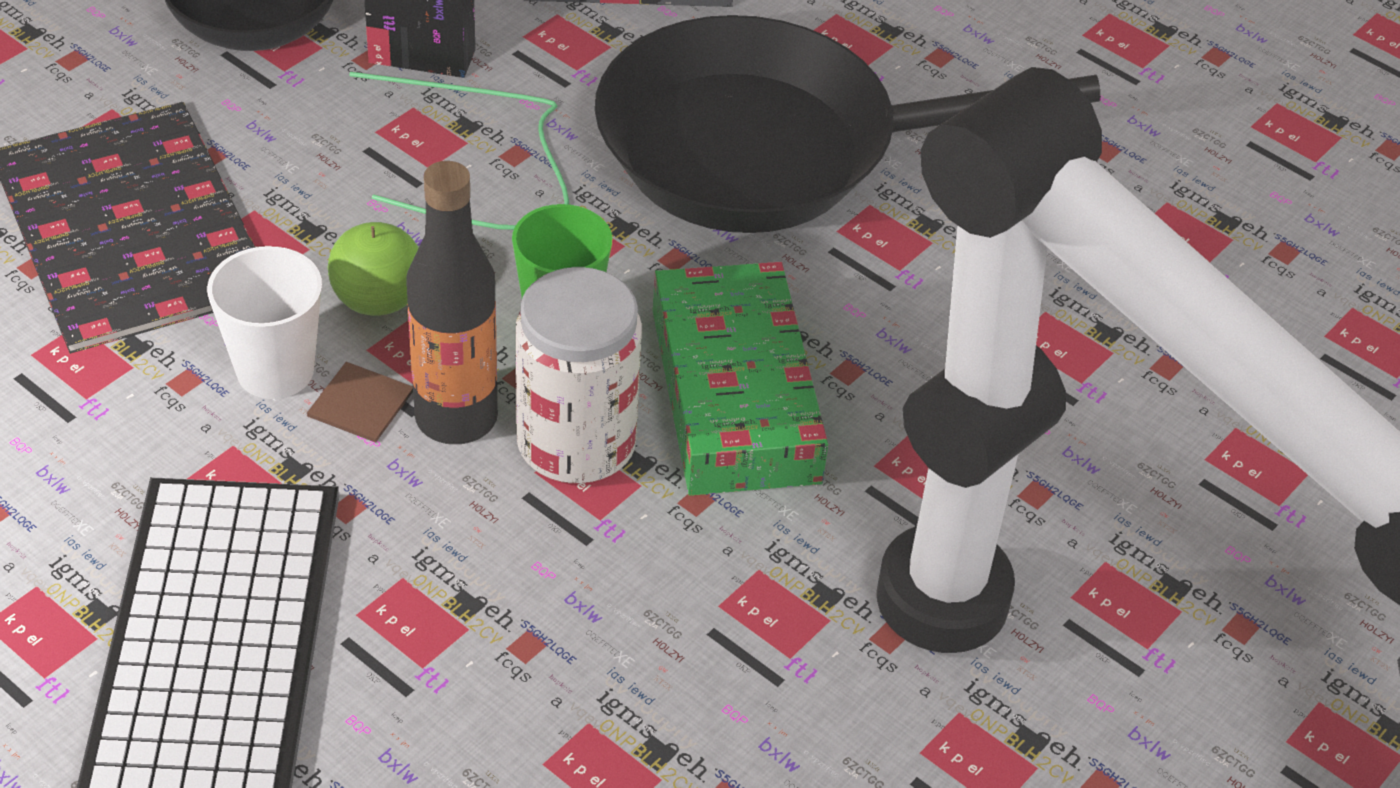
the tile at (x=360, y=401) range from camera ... 1.6 meters
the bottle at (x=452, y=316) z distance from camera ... 1.5 meters
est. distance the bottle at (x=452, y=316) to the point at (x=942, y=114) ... 0.5 meters
